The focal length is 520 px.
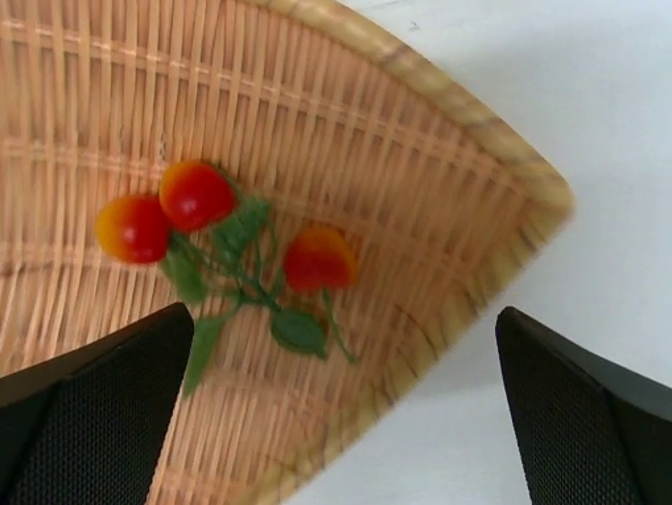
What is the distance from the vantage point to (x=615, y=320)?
225mm

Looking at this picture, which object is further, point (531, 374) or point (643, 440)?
point (531, 374)

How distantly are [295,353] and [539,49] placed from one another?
5.70 inches

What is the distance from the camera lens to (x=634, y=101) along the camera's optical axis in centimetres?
18.5

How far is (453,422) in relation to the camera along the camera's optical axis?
0.247 meters

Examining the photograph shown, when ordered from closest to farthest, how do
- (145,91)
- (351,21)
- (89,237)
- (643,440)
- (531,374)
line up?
(643,440) < (531,374) < (351,21) < (145,91) < (89,237)

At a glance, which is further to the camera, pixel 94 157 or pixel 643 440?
pixel 94 157

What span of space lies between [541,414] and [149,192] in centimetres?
14.9

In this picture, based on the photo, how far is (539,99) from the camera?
185 mm

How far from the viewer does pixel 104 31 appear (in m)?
0.158

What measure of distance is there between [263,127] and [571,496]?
0.140 metres

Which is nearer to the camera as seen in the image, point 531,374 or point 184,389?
point 531,374

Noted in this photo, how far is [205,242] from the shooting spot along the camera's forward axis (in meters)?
0.193

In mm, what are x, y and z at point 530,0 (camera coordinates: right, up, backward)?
(66, 85, -171)

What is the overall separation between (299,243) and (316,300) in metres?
0.026

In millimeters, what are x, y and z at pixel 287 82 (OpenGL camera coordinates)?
(-16, 55, -169)

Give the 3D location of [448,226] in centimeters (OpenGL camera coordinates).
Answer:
(3.9, 0.9, -17.9)

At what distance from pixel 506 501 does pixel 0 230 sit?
0.267 m

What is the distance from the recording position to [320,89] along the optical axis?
0.547 feet

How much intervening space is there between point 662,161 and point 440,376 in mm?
129

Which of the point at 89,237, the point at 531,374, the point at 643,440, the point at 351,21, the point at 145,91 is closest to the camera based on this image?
the point at 643,440

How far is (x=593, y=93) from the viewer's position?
184mm

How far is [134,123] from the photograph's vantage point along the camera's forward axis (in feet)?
0.580
